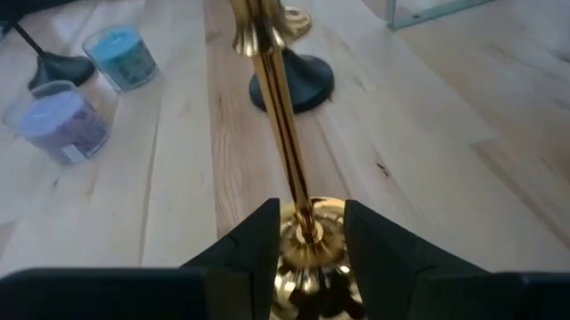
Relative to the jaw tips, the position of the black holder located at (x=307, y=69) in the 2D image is higher.
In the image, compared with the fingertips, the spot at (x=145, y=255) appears lower.
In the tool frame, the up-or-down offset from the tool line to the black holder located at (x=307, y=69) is 0.04m up.
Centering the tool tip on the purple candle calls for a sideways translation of 0.17m left.
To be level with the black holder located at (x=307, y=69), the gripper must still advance 0.14m.
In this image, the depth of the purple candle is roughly 0.20m.
